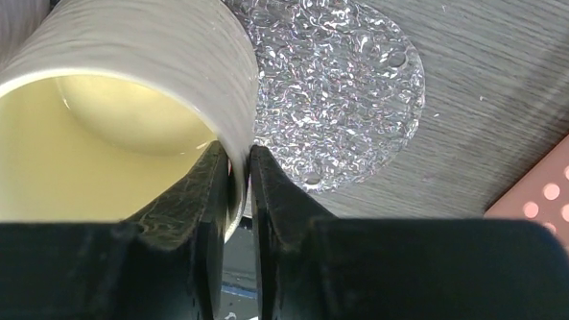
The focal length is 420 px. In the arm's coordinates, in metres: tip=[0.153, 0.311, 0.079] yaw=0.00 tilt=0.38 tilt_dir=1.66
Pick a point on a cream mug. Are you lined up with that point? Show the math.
Cream mug: at (124, 58)
Where the gripper would land: (237, 153)
Error right in the picture ≈ -0.031 m
Error up in the picture ≈ 0.041 m
Picture right, in the arm's axes = (cos(yaw), sin(yaw)) = (cos(0.00), sin(0.00)) = (1.000, 0.000)
Picture up, in the arm's axes = (-sin(yaw), cos(yaw)) = (0.000, 1.000)
Move = error right · picture right + error up · picture up = -0.031 · (1.000, 0.000) + 0.041 · (0.000, 1.000) = (-0.031, 0.041) m
New position = tip + move = (0.153, 0.311) + (-0.031, 0.041) = (0.122, 0.352) m
Distance to move = √((-0.031)² + 0.041²) = 0.051 m
Lined up (within 0.02 m)? 0.051 ≥ 0.02, so no
